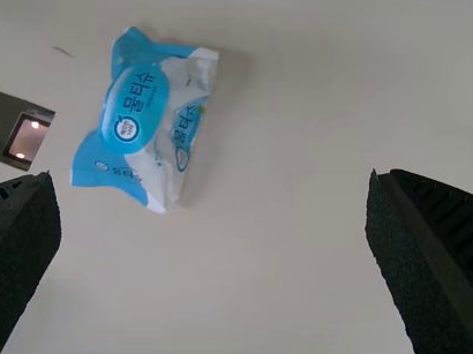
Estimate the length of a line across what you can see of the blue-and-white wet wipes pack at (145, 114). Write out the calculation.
Actual size ≈ 12.8 cm
Endpoints: (122, 189), (168, 44)
Size in pixels = √((168 − 122)² + (189 − 44)²) = 152 px
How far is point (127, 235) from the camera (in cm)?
37.7
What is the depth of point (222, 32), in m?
0.419
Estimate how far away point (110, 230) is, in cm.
37.9
